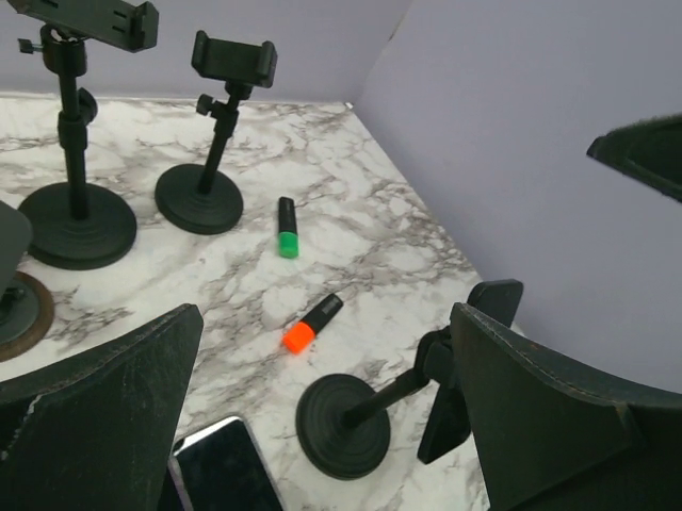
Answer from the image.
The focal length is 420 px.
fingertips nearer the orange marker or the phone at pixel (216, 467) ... The phone
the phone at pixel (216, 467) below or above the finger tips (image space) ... Below
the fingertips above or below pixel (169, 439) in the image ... Above
